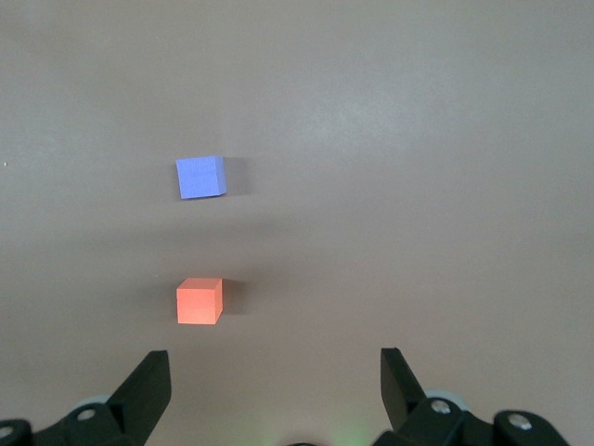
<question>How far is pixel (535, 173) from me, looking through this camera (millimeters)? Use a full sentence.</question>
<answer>Pixel (535, 173) appears at a camera distance of 603 mm.</answer>
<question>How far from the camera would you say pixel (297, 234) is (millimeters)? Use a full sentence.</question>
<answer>Relative to the camera, pixel (297, 234) sits at a depth of 622 mm.</answer>
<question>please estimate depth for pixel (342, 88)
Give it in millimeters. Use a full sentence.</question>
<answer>From the lens, pixel (342, 88) is about 579 mm away.</answer>
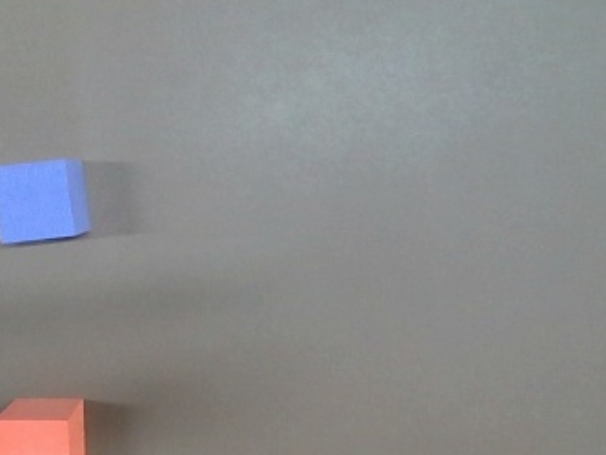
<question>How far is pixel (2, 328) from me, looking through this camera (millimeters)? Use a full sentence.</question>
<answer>Pixel (2, 328) appears at a camera distance of 598 mm.</answer>
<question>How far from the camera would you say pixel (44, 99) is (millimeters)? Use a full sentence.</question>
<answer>Relative to the camera, pixel (44, 99) sits at a depth of 585 mm.</answer>
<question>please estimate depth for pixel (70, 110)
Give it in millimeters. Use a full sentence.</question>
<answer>From the lens, pixel (70, 110) is about 588 mm away.</answer>
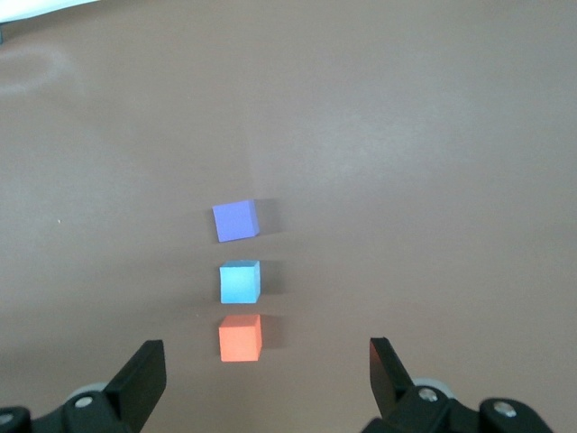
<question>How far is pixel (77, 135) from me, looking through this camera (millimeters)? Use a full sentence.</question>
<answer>Pixel (77, 135) appears at a camera distance of 628 mm.</answer>
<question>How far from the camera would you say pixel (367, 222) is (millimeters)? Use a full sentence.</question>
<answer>Relative to the camera, pixel (367, 222) sits at a depth of 616 mm.</answer>
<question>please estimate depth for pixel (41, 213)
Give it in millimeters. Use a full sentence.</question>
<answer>From the lens, pixel (41, 213) is about 646 mm away.</answer>
